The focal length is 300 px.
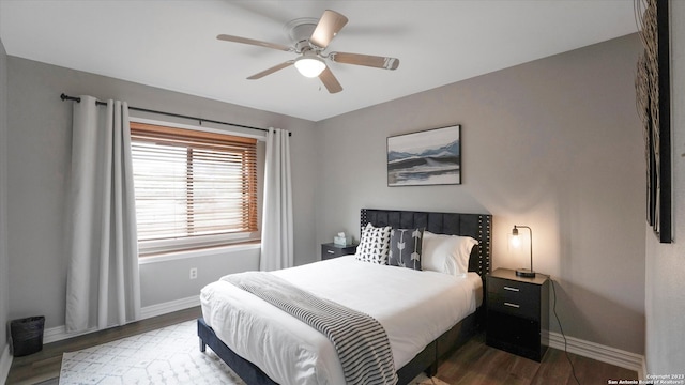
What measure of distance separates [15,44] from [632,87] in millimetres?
4809

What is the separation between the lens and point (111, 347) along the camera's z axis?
2.68 meters

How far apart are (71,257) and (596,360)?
461 cm

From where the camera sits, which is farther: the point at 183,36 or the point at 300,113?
the point at 300,113

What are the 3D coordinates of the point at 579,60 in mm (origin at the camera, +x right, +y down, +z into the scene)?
(1959, -1092, 2500)

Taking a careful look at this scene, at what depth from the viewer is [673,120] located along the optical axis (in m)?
0.98

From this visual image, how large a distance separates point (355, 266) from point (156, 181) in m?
2.57

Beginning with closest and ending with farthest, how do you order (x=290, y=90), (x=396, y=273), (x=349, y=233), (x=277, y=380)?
(x=277, y=380) → (x=396, y=273) → (x=290, y=90) → (x=349, y=233)

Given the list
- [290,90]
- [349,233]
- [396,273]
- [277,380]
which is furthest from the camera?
[349,233]

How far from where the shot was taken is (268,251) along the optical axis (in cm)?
418

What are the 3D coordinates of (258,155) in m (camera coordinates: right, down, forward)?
(-1.25, -0.55, 4.48)

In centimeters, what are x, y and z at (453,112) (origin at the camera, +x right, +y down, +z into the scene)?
(120, -87, 329)

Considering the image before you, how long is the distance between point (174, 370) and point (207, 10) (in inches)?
103

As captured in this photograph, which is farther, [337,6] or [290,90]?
[290,90]

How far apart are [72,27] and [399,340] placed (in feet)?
10.2

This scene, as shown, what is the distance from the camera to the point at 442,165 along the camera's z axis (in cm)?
338

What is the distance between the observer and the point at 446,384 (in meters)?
2.11

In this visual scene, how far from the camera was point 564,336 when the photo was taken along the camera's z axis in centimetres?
258

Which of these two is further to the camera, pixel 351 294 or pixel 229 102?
pixel 229 102

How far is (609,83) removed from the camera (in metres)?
2.38

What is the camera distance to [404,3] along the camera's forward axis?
1.91m

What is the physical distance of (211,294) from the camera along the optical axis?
240 cm

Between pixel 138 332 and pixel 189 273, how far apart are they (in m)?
0.81
